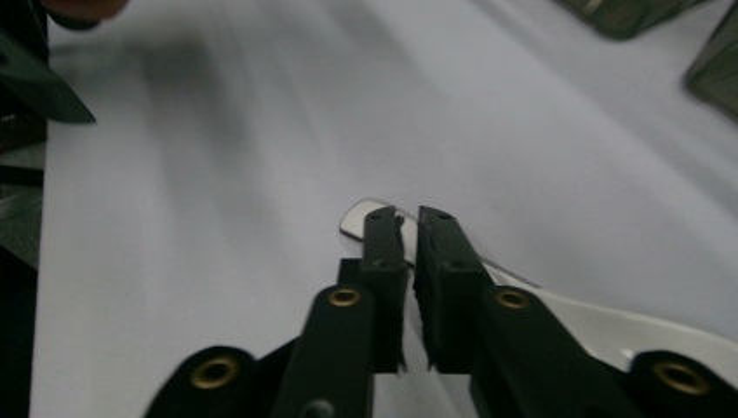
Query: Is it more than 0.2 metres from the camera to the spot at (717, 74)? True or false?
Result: False
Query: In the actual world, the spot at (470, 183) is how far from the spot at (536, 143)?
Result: 0.032 metres
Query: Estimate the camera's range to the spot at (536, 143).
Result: 0.148 metres
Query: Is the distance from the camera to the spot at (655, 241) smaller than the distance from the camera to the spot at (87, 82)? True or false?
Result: True
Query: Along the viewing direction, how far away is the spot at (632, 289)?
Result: 0.115 metres
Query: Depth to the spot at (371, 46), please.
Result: 0.196 metres
